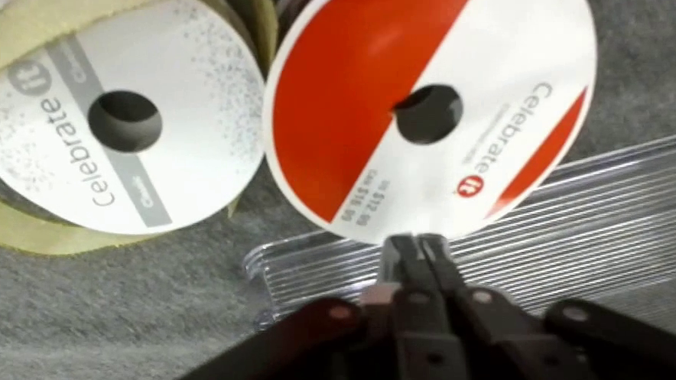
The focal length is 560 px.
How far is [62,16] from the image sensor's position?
128 millimetres

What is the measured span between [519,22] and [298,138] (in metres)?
0.064

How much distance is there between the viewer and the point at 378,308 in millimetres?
131

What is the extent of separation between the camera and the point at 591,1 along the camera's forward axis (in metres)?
0.183

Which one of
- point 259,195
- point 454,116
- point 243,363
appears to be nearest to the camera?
point 243,363

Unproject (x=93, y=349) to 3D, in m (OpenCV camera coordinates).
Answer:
(-0.107, 0.070, 0.240)

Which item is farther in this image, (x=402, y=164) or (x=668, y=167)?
(x=668, y=167)

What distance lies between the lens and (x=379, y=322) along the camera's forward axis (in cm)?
12.5

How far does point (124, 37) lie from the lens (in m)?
0.146

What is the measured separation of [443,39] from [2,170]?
0.129 metres

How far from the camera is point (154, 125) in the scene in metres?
0.168

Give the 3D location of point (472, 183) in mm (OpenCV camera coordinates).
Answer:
(42, -2, 177)

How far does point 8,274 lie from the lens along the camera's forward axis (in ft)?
0.686

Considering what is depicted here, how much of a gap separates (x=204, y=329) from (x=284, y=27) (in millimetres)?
144

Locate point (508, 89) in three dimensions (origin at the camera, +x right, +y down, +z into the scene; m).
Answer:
(0.047, -0.027, 0.157)

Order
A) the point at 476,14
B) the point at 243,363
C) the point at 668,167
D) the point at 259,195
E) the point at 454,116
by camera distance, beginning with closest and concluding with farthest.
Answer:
the point at 243,363, the point at 476,14, the point at 454,116, the point at 259,195, the point at 668,167

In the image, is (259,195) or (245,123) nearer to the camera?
(245,123)

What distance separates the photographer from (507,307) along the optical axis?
0.126m

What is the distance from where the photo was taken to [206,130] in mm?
166

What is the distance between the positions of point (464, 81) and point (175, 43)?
7.8 cm

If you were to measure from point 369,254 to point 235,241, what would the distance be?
5.5 cm

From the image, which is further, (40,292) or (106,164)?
(40,292)

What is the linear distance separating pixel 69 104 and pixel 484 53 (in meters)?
0.113
